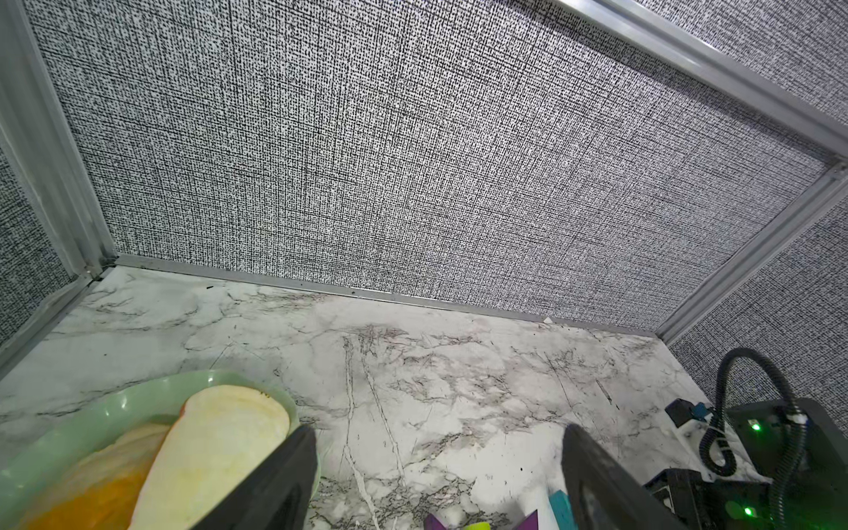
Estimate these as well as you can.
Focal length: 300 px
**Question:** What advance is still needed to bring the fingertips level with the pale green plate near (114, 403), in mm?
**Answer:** 127 millimeters ahead.

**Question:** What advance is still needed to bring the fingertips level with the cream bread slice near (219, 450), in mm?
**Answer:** 91 millimeters ahead.

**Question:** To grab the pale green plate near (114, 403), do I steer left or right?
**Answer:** The pale green plate near (114, 403)? left.

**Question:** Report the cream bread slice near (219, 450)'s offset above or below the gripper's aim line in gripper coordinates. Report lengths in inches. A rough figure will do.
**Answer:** It's 6 inches down in the gripper's frame.

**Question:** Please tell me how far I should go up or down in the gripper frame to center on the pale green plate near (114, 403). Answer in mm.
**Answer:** Shift 135 millimeters down.

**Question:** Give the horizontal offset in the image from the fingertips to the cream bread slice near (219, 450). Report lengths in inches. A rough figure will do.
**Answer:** From here, 7 inches left.

